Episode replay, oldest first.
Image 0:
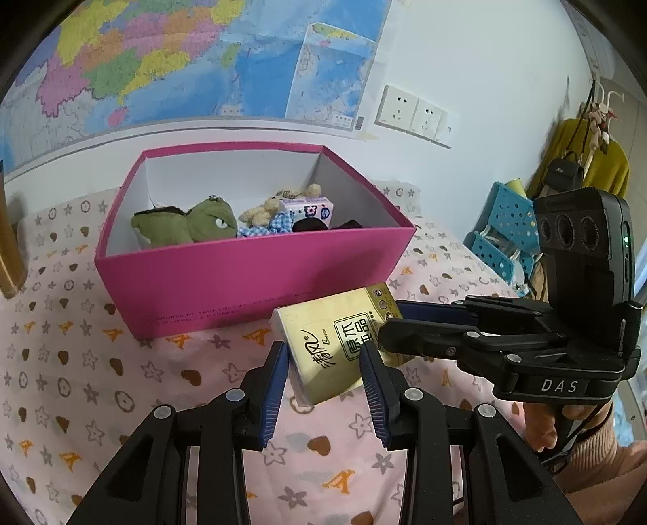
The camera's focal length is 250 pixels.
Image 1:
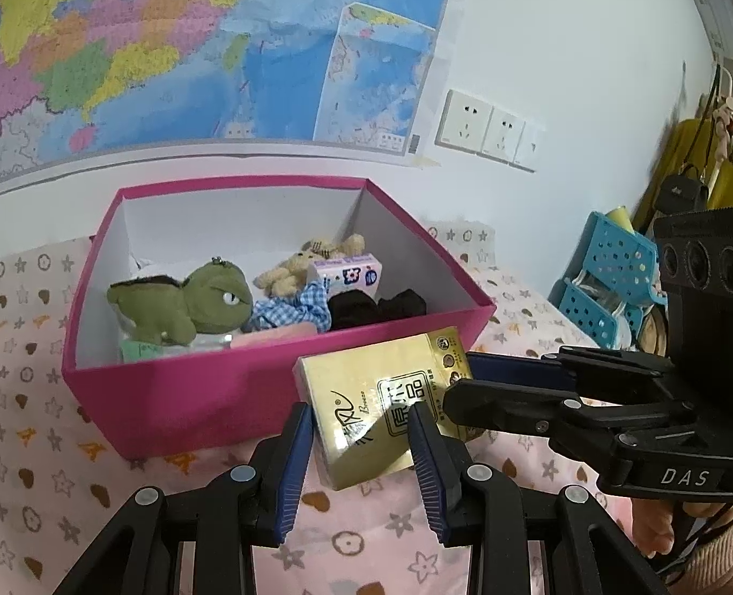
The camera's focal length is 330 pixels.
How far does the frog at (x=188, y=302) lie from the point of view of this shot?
about 24.1 cm
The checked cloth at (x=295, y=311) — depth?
about 26.5 cm
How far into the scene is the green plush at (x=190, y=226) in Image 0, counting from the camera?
about 24.3 cm
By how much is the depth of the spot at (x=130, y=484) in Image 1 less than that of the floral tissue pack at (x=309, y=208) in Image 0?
16.3 cm
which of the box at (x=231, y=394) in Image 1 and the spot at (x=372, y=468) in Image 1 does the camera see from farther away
the box at (x=231, y=394) in Image 1
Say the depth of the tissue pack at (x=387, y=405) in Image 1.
about 12.2 cm
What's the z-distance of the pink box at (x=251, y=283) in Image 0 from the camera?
about 20.2 cm
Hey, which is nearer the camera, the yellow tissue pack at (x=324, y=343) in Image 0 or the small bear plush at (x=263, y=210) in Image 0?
the yellow tissue pack
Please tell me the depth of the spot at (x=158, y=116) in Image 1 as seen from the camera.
about 26.2 cm
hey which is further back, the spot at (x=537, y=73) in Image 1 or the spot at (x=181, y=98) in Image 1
the spot at (x=537, y=73) in Image 1
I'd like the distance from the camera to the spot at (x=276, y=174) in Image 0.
about 38.1 cm
